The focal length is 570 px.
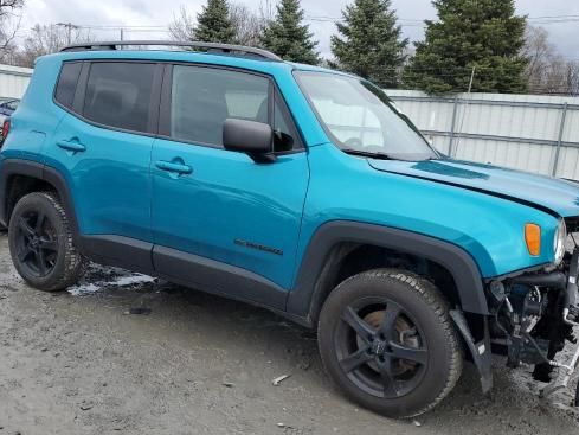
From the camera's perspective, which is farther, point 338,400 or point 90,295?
point 90,295

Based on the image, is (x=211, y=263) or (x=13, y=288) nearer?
(x=211, y=263)

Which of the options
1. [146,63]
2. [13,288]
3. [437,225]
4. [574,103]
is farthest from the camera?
[574,103]

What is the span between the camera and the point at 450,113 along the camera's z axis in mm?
17867

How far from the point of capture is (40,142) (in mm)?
4450

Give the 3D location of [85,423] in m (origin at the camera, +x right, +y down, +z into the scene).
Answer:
(-1.01, 1.02, 2.84)

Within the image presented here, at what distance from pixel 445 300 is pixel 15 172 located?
11.6 ft

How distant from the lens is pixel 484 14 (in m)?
24.9

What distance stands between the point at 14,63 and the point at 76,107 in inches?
2319

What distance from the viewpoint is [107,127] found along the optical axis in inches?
162

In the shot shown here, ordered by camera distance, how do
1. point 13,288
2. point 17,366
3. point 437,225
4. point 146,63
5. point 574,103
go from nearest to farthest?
point 437,225 < point 17,366 < point 146,63 < point 13,288 < point 574,103

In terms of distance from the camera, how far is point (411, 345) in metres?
2.96

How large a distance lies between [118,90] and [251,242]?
165cm

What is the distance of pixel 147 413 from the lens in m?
2.98

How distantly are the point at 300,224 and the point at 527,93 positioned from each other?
26241 millimetres

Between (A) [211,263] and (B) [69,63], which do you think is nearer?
(A) [211,263]

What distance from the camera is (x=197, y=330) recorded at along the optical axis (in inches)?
162

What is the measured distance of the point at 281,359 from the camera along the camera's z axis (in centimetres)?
372

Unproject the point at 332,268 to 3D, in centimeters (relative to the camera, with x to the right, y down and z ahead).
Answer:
(24, 28, 319)

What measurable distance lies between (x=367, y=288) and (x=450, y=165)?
1.16 metres

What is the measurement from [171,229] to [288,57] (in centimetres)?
2605

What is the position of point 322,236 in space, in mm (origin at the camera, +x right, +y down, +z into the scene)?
(179, 102, 3083)

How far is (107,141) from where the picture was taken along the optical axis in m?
4.02
